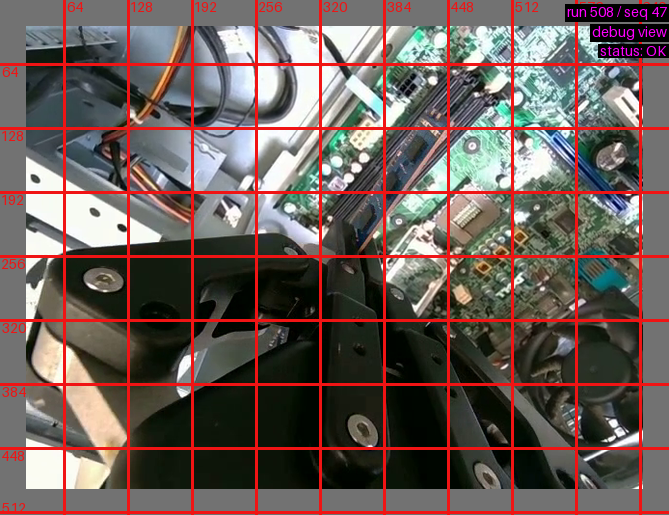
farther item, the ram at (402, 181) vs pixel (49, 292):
The ram at (402, 181)
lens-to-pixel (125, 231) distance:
0.14 m
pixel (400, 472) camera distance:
0.07 m
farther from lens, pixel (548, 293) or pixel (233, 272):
Pixel (548, 293)
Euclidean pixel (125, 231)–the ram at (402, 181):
0.10 m
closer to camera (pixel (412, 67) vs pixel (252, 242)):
Pixel (252, 242)
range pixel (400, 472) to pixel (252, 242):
0.07 m
